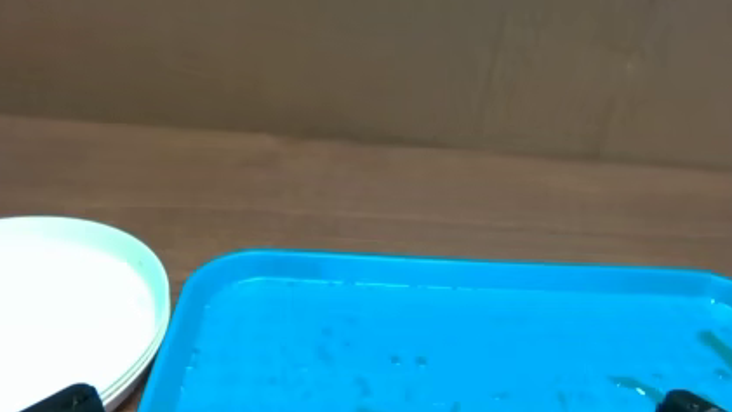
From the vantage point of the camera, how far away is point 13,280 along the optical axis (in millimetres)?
354

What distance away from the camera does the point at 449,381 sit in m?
0.32

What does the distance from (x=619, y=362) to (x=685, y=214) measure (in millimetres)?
254

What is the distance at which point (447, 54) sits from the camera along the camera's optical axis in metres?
0.57

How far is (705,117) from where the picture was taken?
2.027 feet

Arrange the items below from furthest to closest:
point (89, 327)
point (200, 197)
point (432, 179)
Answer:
point (432, 179), point (200, 197), point (89, 327)

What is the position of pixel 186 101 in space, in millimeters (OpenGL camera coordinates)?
(-191, 111, -610)

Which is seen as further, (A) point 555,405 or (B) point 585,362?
(B) point 585,362

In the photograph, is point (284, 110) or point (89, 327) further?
point (284, 110)

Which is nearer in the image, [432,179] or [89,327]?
[89,327]

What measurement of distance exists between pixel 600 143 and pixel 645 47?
0.365 ft

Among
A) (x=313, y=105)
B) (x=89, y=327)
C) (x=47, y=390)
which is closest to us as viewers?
(x=47, y=390)

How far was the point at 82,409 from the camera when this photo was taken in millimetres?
89

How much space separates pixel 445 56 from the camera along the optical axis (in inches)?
22.56

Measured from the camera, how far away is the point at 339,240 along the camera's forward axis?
0.44 m

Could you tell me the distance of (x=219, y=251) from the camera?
41.3cm

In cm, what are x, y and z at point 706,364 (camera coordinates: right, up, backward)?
(21.5, -10.0, -34.7)

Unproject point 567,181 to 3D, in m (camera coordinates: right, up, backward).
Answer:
(0.205, 0.025, -0.568)

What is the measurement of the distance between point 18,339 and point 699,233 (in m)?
0.53

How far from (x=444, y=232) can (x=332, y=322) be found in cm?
14.8

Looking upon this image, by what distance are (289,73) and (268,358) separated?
0.35 m

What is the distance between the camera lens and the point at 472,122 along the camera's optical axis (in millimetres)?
613

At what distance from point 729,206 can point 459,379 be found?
0.40 m
